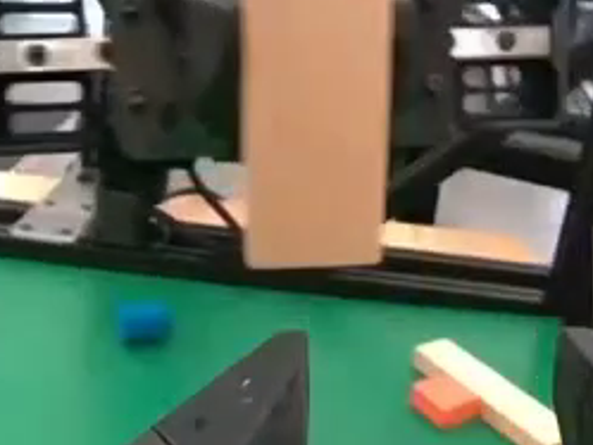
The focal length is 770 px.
Prompt: Work out how far the plain tan block seen at (310, 115) is from the camera's viewpoint. Answer in a sentence.
Response: The plain tan block seen at (310, 115) lies at roughly 6.5 inches from the camera.

Prompt: Work out how far the tan bar seen at (487, 396) is from the camera's viewpoint. Answer in a sentence.
Response: The tan bar seen at (487, 396) lies at roughly 18.3 inches from the camera.

Prompt: Work out how far the surface at (34, 431) is from the camera's viewpoint. Answer in a sentence.
Response: The surface at (34, 431) lies at roughly 16.7 inches from the camera.

Prompt: Work out how far the small blue block seen at (141, 322) is from the camera's viewpoint. Answer in a sentence.
Response: The small blue block seen at (141, 322) lies at roughly 20.1 inches from the camera.

Prompt: Work out how far the surface at (422, 120) is from the camera's viewpoint. Answer in a sentence.
Response: The surface at (422, 120) lies at roughly 9.0 inches from the camera.

